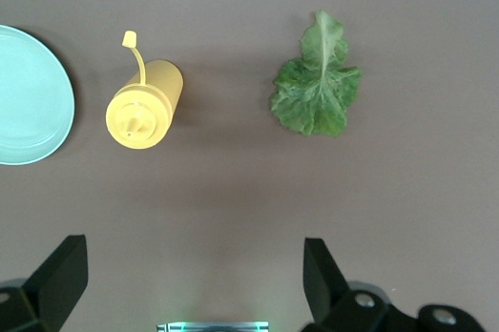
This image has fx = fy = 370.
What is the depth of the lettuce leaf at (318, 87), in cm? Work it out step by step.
Real size ~ 13.8 cm
Opposite edges: (292, 129), (347, 44)
Apparent size = sqrt((347 - 292)**2 + (129 - 44)**2) = 101 px
Distance from the camera = focal length * real size / apparent size = 370 * 13.8 / 101 = 50.6 cm
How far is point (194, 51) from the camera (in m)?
0.501
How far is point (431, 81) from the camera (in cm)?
50.9
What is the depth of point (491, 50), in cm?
49.5
